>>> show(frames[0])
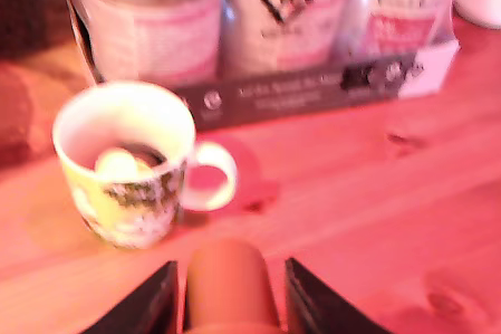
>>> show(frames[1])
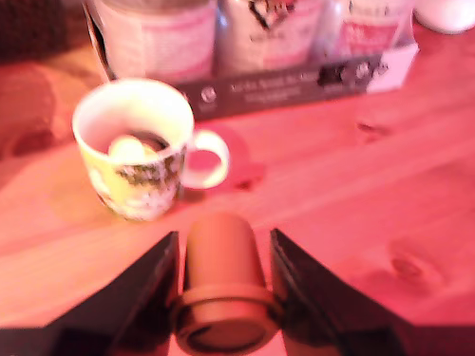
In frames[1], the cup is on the left.
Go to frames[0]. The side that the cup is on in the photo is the left.
